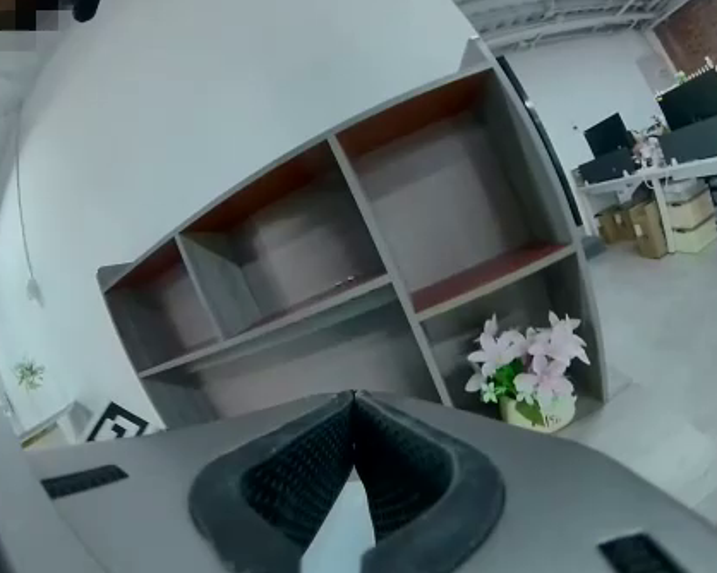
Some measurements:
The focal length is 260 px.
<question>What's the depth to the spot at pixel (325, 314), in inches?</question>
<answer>19.7</answer>
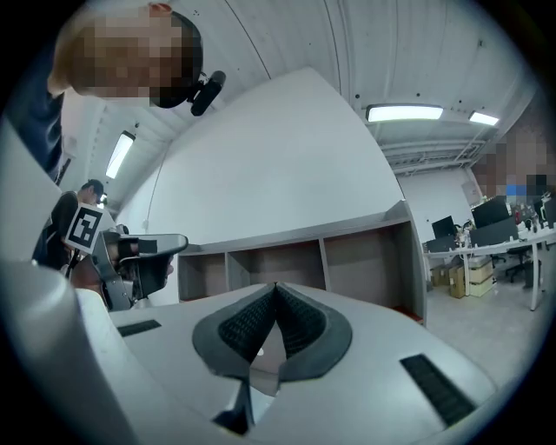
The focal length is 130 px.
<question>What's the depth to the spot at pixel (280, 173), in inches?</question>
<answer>23.2</answer>
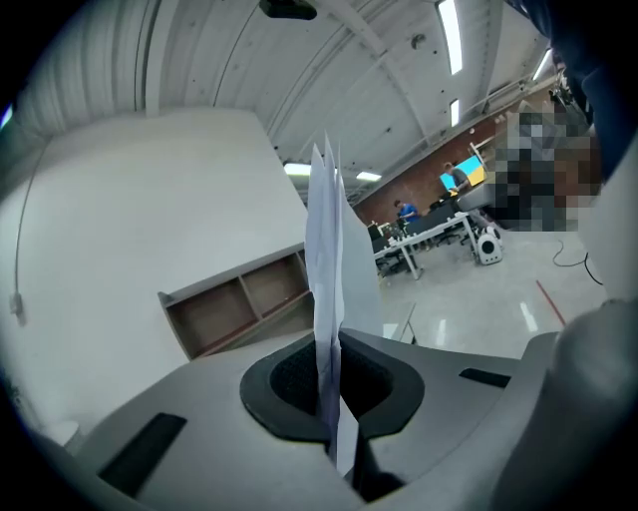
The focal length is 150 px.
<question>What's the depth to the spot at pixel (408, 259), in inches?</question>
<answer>102.7</answer>
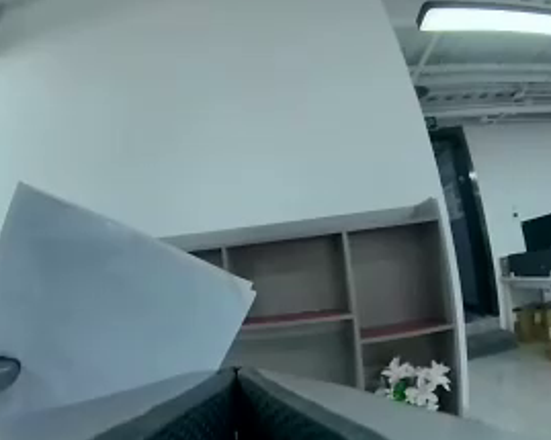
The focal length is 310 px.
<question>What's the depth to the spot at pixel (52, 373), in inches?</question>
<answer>8.2</answer>
